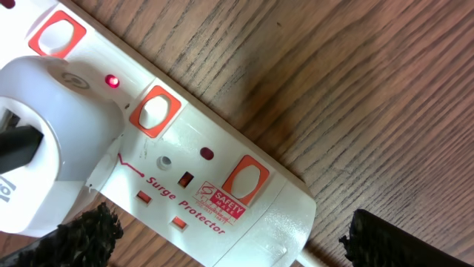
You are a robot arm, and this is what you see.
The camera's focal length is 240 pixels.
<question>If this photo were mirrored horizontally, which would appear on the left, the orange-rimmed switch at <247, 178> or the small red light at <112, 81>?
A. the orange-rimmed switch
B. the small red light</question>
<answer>A</answer>
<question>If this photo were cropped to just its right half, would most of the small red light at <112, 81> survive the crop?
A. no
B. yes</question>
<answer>A</answer>
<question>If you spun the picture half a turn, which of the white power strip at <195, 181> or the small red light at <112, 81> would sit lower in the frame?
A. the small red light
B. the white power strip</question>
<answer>A</answer>
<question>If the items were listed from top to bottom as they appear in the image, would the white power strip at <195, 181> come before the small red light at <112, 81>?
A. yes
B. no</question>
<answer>B</answer>
